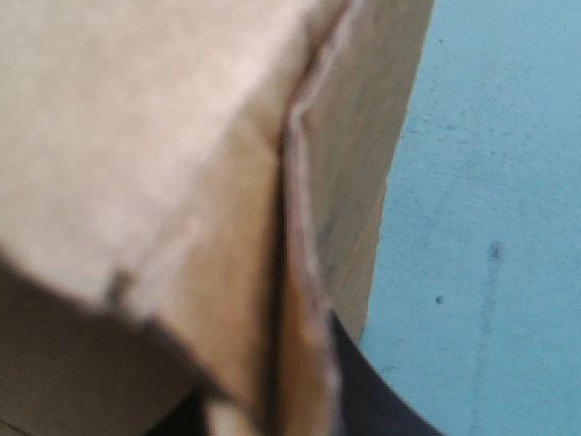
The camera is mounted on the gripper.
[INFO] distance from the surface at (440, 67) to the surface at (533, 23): 7.2 centimeters
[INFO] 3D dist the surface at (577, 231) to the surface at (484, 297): 6.0 centimeters
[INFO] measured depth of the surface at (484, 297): 23.7 centimeters
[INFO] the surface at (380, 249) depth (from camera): 25.0 centimeters
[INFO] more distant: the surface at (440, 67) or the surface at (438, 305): the surface at (440, 67)
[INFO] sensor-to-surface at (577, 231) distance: 25.4 centimeters
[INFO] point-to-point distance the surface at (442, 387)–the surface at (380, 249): 6.6 centimeters
